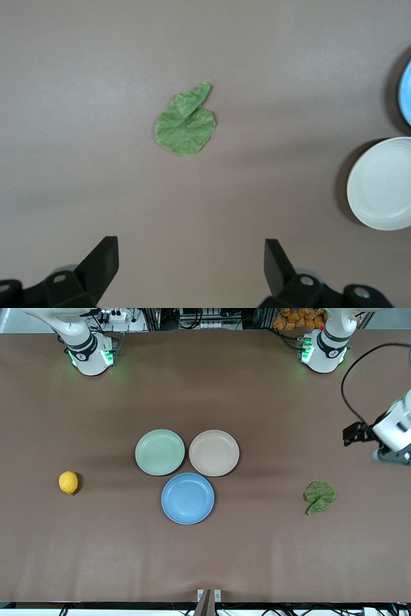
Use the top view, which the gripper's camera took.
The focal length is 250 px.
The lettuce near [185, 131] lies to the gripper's left.
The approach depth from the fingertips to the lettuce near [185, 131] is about 33 centimetres.
